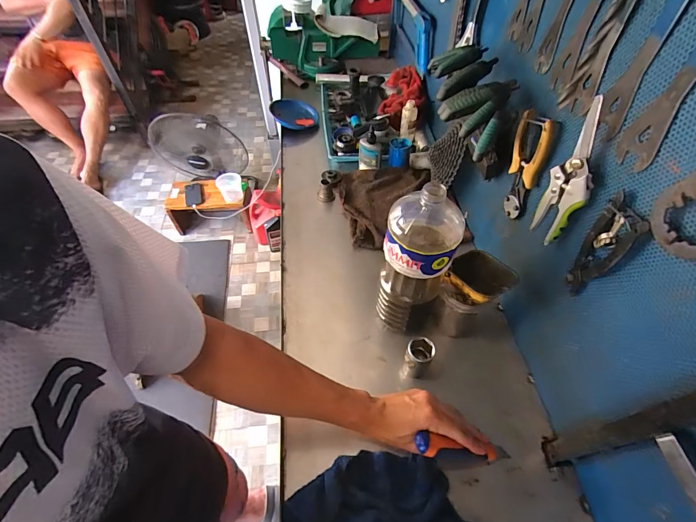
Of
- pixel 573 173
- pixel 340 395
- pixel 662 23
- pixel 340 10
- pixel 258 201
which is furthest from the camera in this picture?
pixel 258 201

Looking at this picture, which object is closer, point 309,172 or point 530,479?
point 530,479

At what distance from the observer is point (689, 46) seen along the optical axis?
313mm

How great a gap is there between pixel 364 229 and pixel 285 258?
0.620ft

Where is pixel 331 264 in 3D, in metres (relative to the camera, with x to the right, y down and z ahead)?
(-0.036, 0.007, 0.772)

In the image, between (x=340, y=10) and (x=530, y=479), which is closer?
(x=530, y=479)

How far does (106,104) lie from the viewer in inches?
83.27

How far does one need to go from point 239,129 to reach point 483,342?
8.407ft

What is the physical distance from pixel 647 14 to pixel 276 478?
1.471 meters

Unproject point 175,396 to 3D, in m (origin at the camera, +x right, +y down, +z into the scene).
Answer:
(-0.310, 0.242, 0.644)

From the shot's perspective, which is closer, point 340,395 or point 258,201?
point 340,395

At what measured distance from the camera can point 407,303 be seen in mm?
581

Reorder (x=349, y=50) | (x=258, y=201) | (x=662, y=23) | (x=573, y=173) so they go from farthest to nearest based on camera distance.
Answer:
1. (x=258, y=201)
2. (x=349, y=50)
3. (x=573, y=173)
4. (x=662, y=23)

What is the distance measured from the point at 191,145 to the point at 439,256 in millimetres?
1822

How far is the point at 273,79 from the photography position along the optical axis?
138.3 cm

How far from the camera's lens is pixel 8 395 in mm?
187

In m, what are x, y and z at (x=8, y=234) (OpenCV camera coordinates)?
(-0.164, -0.013, 0.173)

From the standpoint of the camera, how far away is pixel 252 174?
2.401 metres

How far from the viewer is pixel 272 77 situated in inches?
54.41

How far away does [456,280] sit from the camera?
1.823ft

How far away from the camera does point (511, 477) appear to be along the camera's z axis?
20.54 inches

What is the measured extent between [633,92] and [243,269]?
1757 mm

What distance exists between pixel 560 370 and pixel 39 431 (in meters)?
0.594
